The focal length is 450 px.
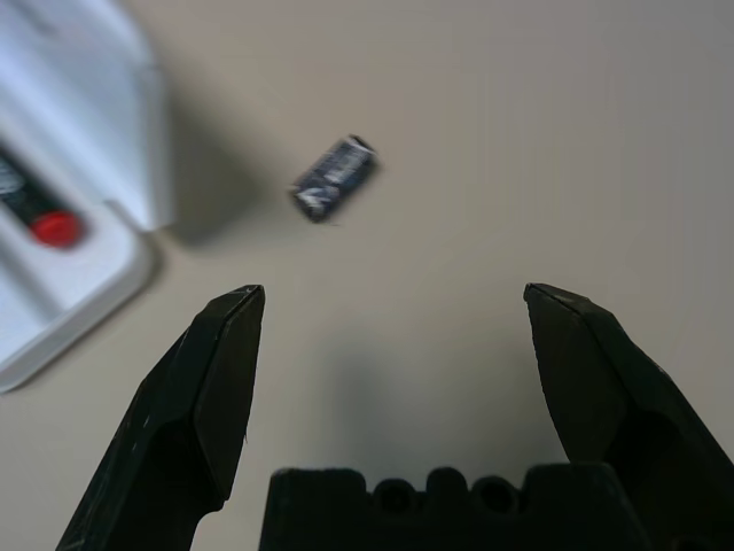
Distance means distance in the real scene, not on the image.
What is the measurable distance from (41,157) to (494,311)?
216 mm

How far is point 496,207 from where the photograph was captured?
221 millimetres

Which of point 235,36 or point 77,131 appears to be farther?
point 235,36

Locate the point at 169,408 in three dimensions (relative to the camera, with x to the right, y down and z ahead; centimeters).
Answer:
(-3.2, 2.2, 7.5)

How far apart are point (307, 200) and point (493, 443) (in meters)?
0.128

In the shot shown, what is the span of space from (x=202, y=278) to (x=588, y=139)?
0.211 metres

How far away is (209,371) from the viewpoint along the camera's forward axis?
3.27 inches

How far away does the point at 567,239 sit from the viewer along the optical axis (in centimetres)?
21.8

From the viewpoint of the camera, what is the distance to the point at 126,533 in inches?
2.44

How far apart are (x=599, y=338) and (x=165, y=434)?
82mm

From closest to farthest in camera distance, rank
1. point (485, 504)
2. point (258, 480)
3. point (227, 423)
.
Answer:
1. point (485, 504)
2. point (227, 423)
3. point (258, 480)

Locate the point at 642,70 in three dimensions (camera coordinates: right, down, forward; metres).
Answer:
(0.167, -0.122, 0.264)

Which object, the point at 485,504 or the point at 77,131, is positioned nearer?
the point at 485,504

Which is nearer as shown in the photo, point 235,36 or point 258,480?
point 258,480

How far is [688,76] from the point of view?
266mm

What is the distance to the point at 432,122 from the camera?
0.774 ft

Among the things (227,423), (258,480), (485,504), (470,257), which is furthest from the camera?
(470,257)

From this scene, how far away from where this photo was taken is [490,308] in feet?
0.664

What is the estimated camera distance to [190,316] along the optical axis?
0.189 m

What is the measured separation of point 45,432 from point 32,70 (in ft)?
0.508

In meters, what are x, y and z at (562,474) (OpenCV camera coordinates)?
(0.028, 0.027, 0.062)

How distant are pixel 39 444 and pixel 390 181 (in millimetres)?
181

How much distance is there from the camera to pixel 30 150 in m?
0.204
